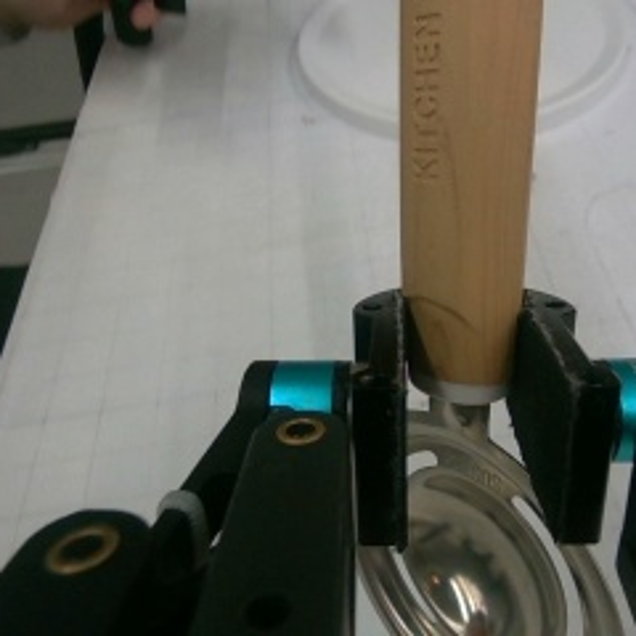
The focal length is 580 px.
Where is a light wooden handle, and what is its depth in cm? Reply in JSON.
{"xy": [467, 38], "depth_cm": 8.5}
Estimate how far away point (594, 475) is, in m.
0.076
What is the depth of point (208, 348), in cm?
25.0
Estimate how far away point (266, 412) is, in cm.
8.0
